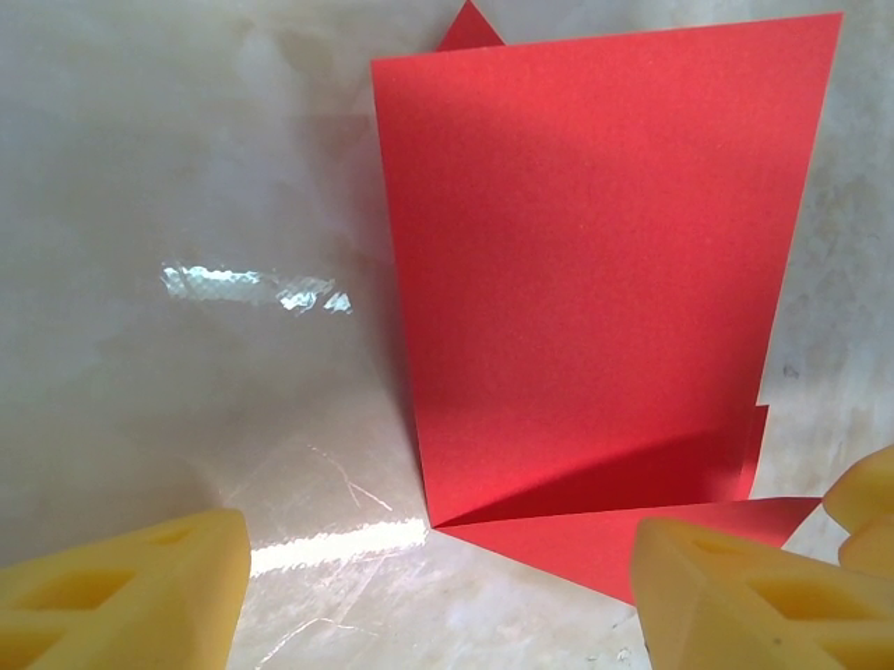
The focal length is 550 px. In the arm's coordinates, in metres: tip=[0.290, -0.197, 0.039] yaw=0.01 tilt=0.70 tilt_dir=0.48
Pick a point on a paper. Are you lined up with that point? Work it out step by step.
Paper: pixel (594, 194)
Where the gripper would land if it went straight down: (363, 485)
Error right in the picture ~ 0.028 m
Error up in the picture ~ 0.059 m
Picture right, in the arm's axes = (cos(yaw), sin(yaw)) = (cos(0.01), sin(0.01)) = (1.000, 0.010)
Picture up, in the arm's axes = (-sin(yaw), cos(yaw)) = (-0.010, 1.000)
Move = error right * picture right + error up * picture up = 0.028 * (1.000, 0.010) + 0.059 * (-0.010, 1.000) = (0.027, 0.059) m
Target = tip + move = (0.290, -0.197) + (0.027, 0.059) = (0.317, -0.138) m
Distance to move = sqrt(0.027**2 + 0.059**2) = 0.065 m
Lined up (within 0.02 m)? 0.065 >= 0.02, so no
